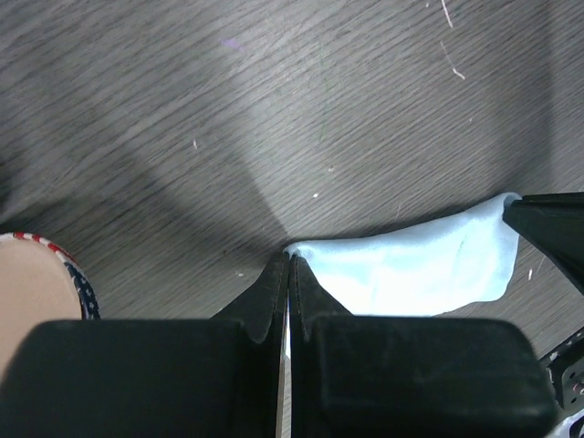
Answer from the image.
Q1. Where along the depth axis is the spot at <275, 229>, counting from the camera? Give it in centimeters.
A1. around 14.5 cm

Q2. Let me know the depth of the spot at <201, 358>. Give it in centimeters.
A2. around 3.2 cm

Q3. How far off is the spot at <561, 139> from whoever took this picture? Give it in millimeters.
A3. around 183 mm

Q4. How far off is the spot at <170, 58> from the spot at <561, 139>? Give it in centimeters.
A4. around 19.2 cm

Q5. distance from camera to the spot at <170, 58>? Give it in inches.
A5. around 4.3 in

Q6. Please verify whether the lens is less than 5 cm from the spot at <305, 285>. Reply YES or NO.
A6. NO

